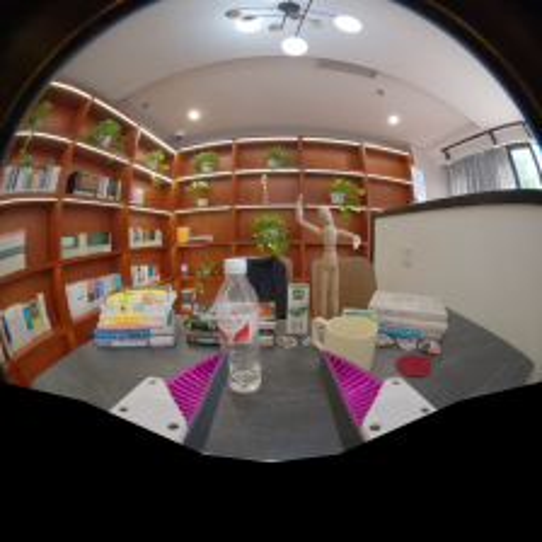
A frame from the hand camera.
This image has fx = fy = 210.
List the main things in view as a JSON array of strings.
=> ["plastic bottle", "mug", "wooden mannequin", "books", "red round object", "potted plants", "bookshelves", "table", "chairs", "ceiling light"]
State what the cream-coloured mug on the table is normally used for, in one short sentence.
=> It is used for holding and drinking beverages.
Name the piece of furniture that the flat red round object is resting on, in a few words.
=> On the dark grey table.
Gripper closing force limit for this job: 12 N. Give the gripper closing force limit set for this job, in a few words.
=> 12 N
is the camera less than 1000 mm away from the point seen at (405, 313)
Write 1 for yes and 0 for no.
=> 1
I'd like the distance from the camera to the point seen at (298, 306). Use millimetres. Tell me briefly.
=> Maybe 526 mm.
